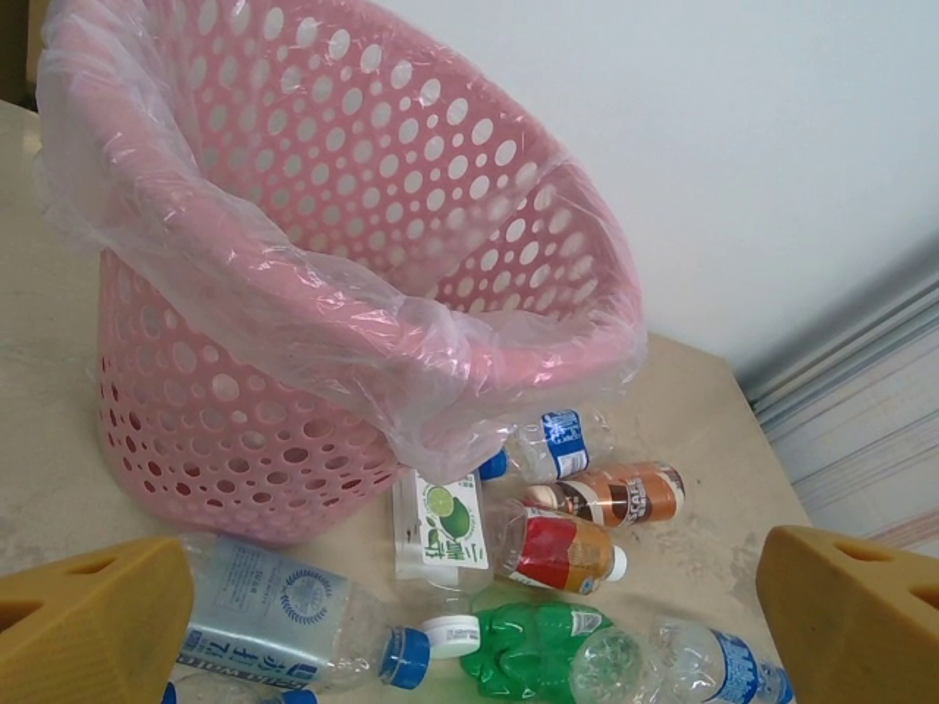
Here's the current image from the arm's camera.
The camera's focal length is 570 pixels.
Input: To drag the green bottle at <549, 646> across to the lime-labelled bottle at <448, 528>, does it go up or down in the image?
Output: Up.
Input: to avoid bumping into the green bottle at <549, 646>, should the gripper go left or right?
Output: Left.
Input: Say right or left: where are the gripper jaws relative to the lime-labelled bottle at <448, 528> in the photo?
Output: Right.
